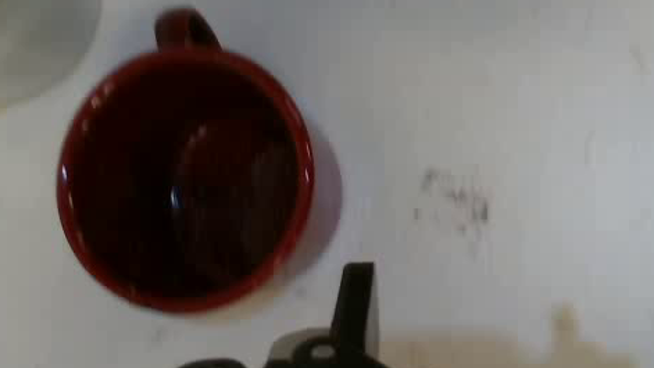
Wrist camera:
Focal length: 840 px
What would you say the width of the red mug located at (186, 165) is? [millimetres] 100
